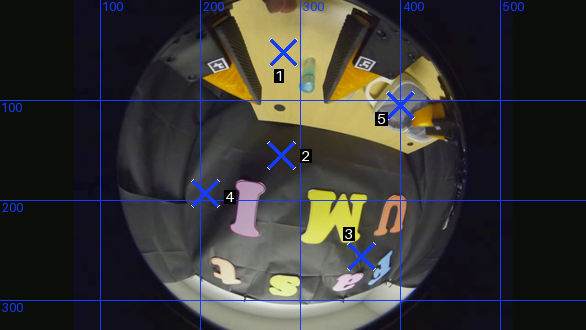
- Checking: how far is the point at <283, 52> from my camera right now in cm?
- 35 centimetres or so.
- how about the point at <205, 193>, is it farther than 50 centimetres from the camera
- Yes
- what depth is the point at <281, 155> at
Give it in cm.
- It's 78 centimetres away.
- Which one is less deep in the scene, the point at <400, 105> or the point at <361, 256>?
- The point at <400, 105> is closest.
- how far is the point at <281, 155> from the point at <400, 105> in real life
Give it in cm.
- Straight line: 62 centimetres.
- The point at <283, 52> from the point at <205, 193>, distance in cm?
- I get 87 centimetres.
